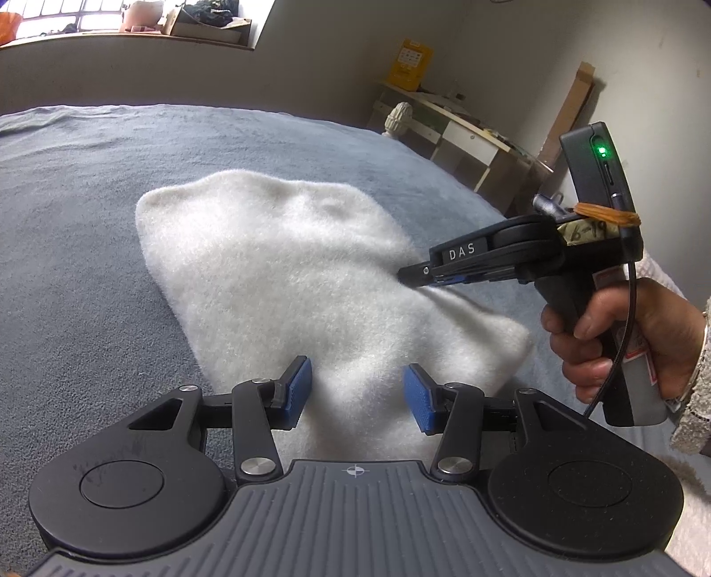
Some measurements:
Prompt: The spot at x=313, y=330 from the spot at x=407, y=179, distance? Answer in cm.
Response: 56.6 centimeters

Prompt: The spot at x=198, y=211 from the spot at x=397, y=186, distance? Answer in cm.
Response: 44.1 centimeters

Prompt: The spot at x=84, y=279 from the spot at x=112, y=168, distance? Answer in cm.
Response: 20.1 centimeters

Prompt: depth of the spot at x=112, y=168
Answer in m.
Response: 0.300 meters

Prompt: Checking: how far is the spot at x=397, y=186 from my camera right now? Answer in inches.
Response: 23.5 inches

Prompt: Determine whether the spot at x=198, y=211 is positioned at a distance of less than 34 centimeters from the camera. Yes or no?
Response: Yes

